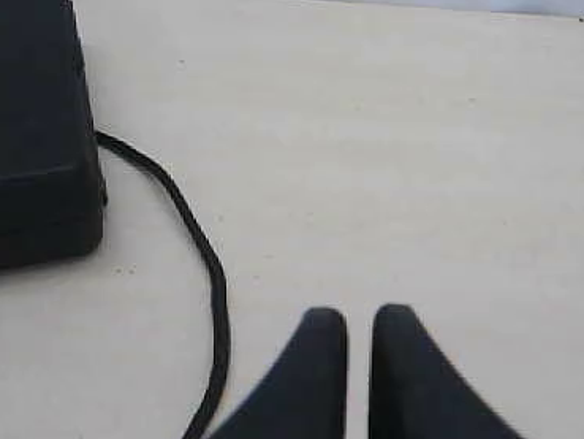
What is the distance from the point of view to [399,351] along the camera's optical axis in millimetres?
100

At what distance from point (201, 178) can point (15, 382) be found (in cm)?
16.8

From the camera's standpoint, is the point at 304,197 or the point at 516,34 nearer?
the point at 304,197

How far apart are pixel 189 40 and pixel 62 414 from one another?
36.6 cm

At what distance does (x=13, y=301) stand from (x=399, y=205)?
0.215 m

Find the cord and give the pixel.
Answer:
(217, 287)

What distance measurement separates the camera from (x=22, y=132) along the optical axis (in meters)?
0.397

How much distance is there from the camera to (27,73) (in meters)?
0.437

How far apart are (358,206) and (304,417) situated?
376 millimetres

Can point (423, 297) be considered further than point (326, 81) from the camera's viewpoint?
No

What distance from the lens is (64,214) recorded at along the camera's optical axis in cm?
39.2

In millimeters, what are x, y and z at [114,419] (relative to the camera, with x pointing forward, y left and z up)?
(342, 75, -84)

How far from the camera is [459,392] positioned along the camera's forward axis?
90 millimetres

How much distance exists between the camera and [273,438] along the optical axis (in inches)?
3.13

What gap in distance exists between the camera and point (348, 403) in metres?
0.345

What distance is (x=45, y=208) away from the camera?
38.0 centimetres

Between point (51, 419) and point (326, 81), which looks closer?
point (51, 419)

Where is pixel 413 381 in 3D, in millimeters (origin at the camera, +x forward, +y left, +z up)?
(92, -14, -19)
